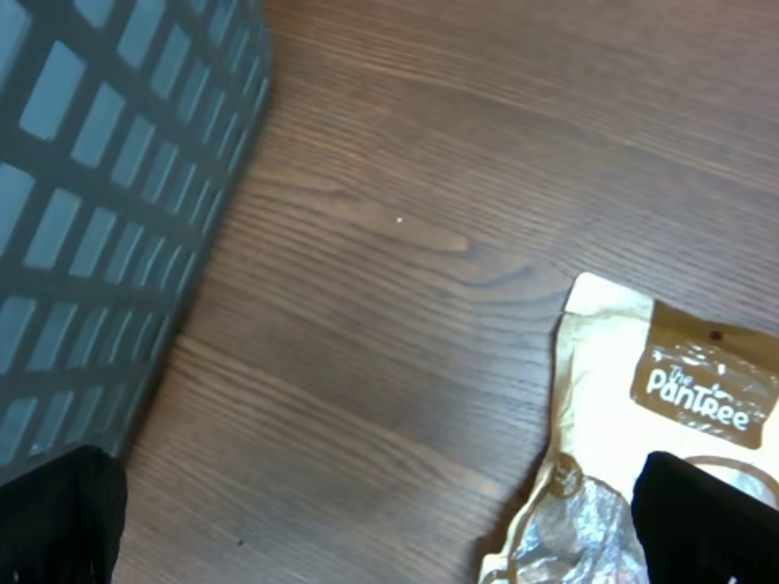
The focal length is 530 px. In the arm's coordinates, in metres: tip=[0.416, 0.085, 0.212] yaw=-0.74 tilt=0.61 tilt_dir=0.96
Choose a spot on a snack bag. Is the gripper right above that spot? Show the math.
Snack bag: pixel (693, 388)
Spot straight below the gripper: (399, 404)
Offset right in the image ≈ 0.155 m
Offset up in the image ≈ 0.011 m
Image right, in the arm's axes = (cos(yaw), sin(yaw)) = (cos(-0.74), sin(-0.74)) = (0.738, -0.674)
Image up, in the arm's axes = (-sin(yaw), cos(yaw)) = (0.674, 0.738)
Move = offset right * image right + offset up * image up = 0.155 * (0.738, -0.674) + 0.011 * (0.674, 0.738) = (0.122, -0.096) m
Target = tip + move = (0.416, 0.085) + (0.122, -0.096) = (0.538, -0.011) m
Length of the move = sqrt(0.122^2 + (-0.096)^2) = 0.155 m
Lined up (within 0.02 m)? 0.155 >= 0.02, so no
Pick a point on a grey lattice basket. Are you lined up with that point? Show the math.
Grey lattice basket: pixel (54, 115)
Spot straight below the gripper: (399, 404)
Offset right in the image ≈ -0.095 m
Offset up in the image ≈ 0.092 m
Image right, in the arm's axes = (cos(yaw), sin(yaw)) = (cos(-0.74), sin(-0.74)) = (0.738, -0.674)
Image up, in the arm's axes = (-sin(yaw), cos(yaw)) = (0.674, 0.738)
Move = offset right * image right + offset up * image up = -0.095 * (0.738, -0.674) + 0.092 * (0.674, 0.738) = (-0.008, 0.132) m
Target = tip + move = (0.416, 0.085) + (-0.008, 0.132) = (0.408, 0.217) m
Length of the move = sqrt((-0.008)^2 + 0.132^2) = 0.132 m
Lined up (within 0.02 m)? 0.132 >= 0.02, so no
